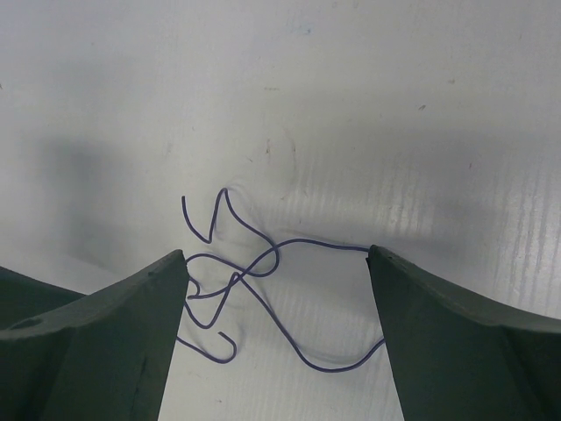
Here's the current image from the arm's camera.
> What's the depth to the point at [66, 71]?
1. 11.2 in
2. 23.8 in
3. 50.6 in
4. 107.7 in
1
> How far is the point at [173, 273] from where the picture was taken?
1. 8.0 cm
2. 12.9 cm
2
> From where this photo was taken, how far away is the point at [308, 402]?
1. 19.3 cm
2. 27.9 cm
1
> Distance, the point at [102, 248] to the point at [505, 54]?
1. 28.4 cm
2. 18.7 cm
1
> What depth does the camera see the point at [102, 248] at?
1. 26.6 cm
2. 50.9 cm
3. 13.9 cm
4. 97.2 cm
1
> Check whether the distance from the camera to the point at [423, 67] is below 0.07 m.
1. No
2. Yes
1
